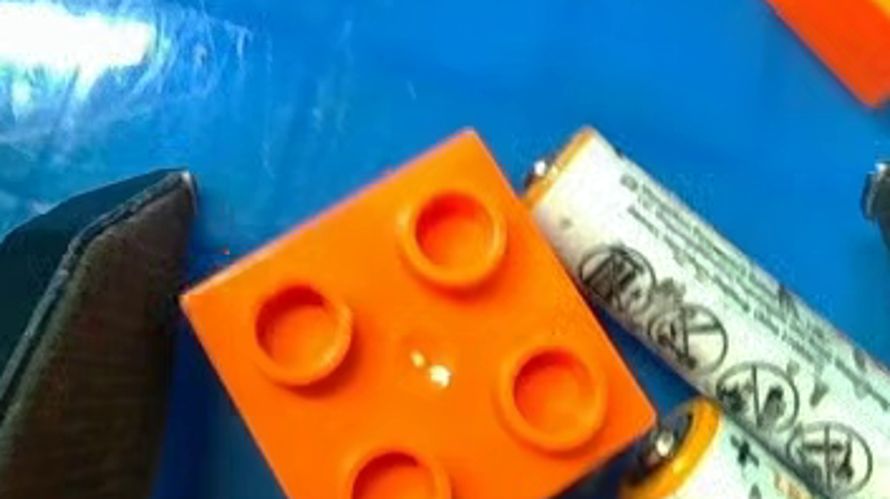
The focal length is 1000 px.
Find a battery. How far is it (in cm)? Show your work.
Location: (646, 258)
Edges: (692, 382), (776, 281)
Size in pixels = sqrt((776 - 692)**2 + (382 - 281)**2) = 131 px
Real size ~ 1.3 cm
Distance = focal length * real size / size in pixels = 1000 * 1.3 / 131 = 9.9 cm
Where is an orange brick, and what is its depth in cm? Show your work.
Location: (422, 374)
Edges: (267, 461), (570, 279)
Size in pixels = sqrt((570 - 267)**2 + (461 - 279)**2) = 353 px
Real size ~ 3.0 cm
Distance = focal length * real size / size in pixels = 1000 * 3.0 / 353 = 8.5 cm
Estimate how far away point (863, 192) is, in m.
0.110
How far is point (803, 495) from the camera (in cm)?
9.5
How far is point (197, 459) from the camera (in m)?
0.098
